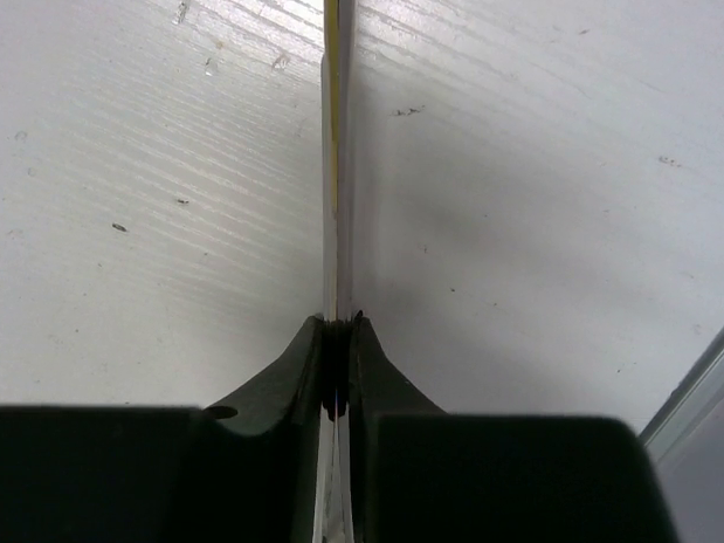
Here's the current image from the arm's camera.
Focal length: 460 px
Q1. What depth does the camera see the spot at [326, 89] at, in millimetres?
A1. That's 125 millimetres.

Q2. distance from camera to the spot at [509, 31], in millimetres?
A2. The spot at [509, 31] sits about 120 millimetres away.

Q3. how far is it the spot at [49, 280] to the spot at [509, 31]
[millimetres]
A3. Best guess: 155 millimetres.

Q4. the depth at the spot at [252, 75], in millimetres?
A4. 124 millimetres, roughly.

